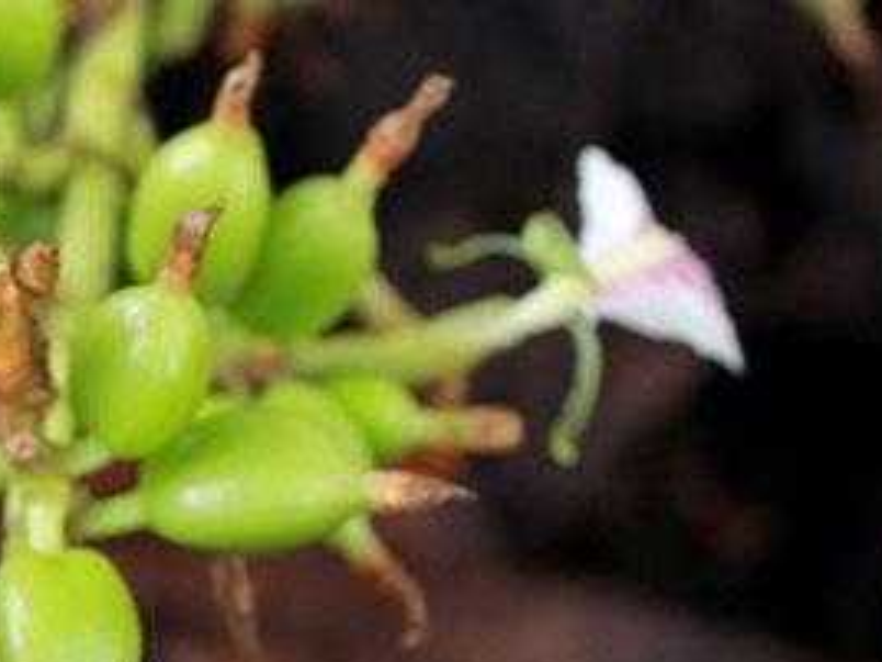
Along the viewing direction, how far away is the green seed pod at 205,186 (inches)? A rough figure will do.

12

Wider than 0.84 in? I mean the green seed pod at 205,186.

no

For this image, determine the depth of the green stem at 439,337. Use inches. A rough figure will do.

13

